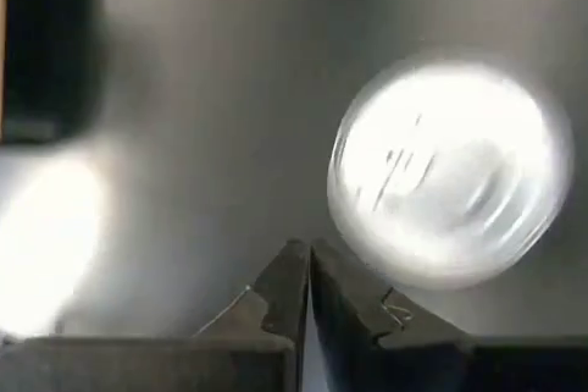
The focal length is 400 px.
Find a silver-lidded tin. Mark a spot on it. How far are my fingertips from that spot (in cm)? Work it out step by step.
Where the fingertips would meet: pixel (308, 255), depth ≈ 11.0 cm
Silver-lidded tin: pixel (451, 167), depth ≈ 19.0 cm
Forward = object depth − fingertip depth = 19.0 − 11.0 = 8.0 cm
Right of the fingertips ≈ 7.7 cm
Down from the fingertips ≈ -2.8 cm
Straight-line distance = √(forward² + right² + down²) = √(8.0² + 7.7² + (-2.8)²) = 11.5 cm
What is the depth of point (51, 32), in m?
0.296
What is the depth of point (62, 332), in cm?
31.9
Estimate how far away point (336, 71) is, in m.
0.213
